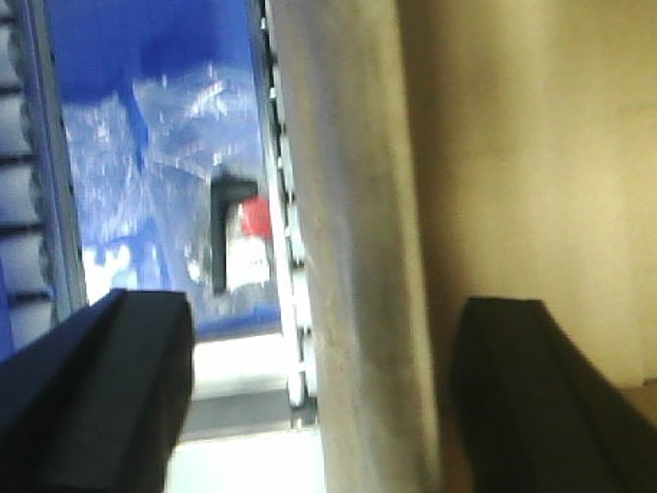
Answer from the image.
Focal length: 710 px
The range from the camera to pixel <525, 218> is 298 mm.
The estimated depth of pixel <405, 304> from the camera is 83 mm.
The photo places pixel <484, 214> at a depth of 296 mm.
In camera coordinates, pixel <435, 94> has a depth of 289 mm.
